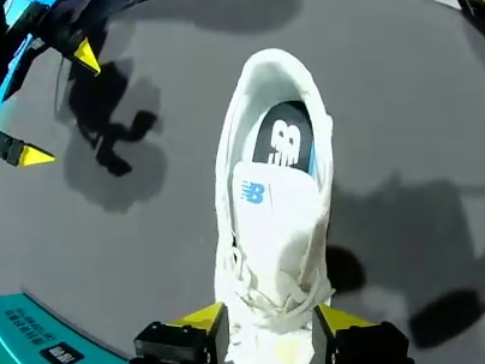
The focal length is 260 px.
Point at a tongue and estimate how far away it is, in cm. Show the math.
Location: (265, 220)
Edge pixels: (277, 166), (277, 302)
Apparent size = 302 - 166 = 136 px
Actual size ≈ 9.9 cm
Distance from the camera = focal length × actual size / apparent size = 260 × 9.9 / 136 = 18.9 cm
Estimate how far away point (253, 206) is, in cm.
18.1
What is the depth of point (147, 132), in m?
0.287
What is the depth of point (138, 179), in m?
0.284
